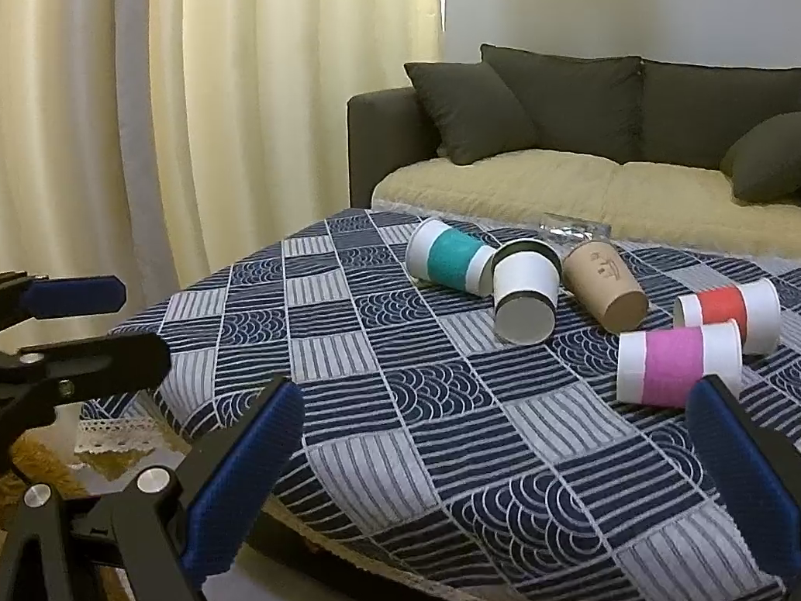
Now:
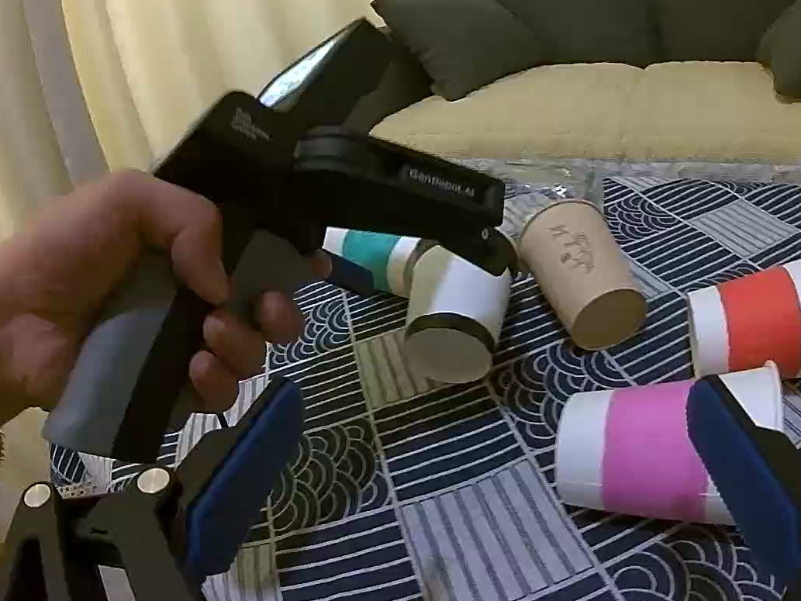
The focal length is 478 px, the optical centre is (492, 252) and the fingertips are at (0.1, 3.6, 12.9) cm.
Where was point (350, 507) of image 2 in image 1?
[465, 406]
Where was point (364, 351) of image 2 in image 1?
[446, 323]
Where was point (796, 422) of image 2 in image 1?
[742, 378]
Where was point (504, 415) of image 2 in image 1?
[560, 361]
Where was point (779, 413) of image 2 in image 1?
[739, 361]
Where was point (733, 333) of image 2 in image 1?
[706, 317]
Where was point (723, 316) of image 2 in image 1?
[700, 308]
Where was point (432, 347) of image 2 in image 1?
[515, 314]
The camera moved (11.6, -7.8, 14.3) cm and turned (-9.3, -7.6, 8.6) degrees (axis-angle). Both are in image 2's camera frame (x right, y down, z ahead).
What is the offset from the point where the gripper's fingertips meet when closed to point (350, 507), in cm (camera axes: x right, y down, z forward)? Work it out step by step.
Same point in image 1: (465, 406)
Lens distortion: too large to triangulate
Estimated depth ≈ 22.1 cm
Right of the camera ≈ -7.6 cm
Down from the camera ≈ 13.6 cm
Offset = (right, down, depth) − fingertips = (-7.6, 13.6, 22.1) − (0.1, 3.6, 12.9) = (-7.7, 10.0, 9.2) cm
Is that point where the fingertips would close? no
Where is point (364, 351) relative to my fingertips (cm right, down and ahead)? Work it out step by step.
Same point in image 1: (446, 323)
Lens distortion: small
With the camera's turn undone = (446, 323) rotated by (9.3, 7.6, -8.6) degrees = (515, 246)
Shift in x = 515 − 364 = 151 px
Pixels from centre = 515 − 492 = 23 px
Depth = (focal length × move right − pixels from centre × move ahead) ÷ shift = (478 × 11.6 − 23 × 14.3) ÷ 151 = (5544.8 − 328.9) ÷ 151 = 5215.9 ÷ 151 = 34.5 cm
Right of the camera ≈ -9.6 cm
Down from the camera ≈ 7.5 cm
Offset = (right, down, depth) − fingertips = (-9.6, 7.5, 34.5) − (0.1, 3.6, 12.9) = (-9.7, 3.9, 21.6) cm
Is that point where the fingertips would close? no
